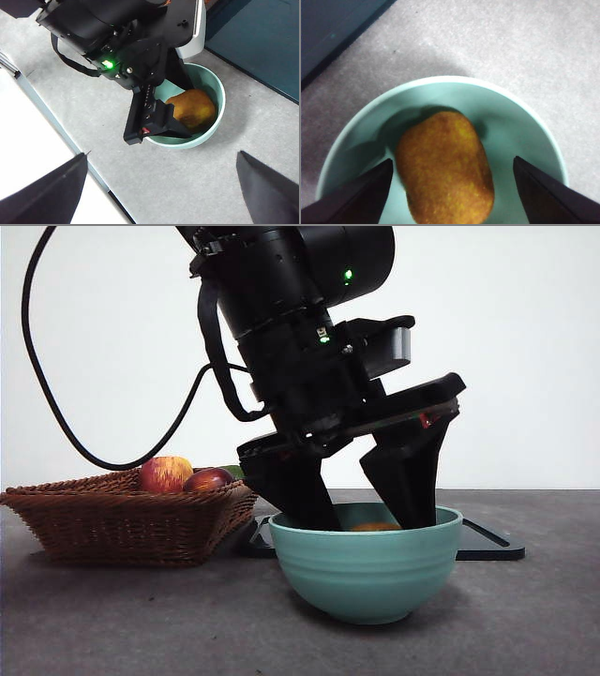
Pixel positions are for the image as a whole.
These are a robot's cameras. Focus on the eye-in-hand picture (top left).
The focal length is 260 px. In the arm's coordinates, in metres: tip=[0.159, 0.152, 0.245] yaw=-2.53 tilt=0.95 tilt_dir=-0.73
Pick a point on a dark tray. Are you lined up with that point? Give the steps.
Dark tray: at (285, 46)
Spot straight below the gripper: (219, 218)
Error right in the image ≈ 0.121 m
Error up in the image ≈ 0.223 m
Image right, in the arm's axes = (cos(yaw), sin(yaw)) = (cos(-2.53), sin(-2.53)) = (-0.819, -0.574)
Image up, in the arm's axes = (-sin(yaw), cos(yaw)) = (0.574, -0.819)
Move = error right × image right + error up × image up = 0.121 × (-0.819, -0.574) + 0.223 × (0.574, -0.819) = (0.029, -0.252) m
New position = tip + move = (0.159, 0.152) + (0.029, -0.252) = (0.188, -0.100) m
Length of the move = √(0.029² + (-0.252)²) = 0.254 m
Lined up (within 0.02 m)? 0.254 ≥ 0.02, so no
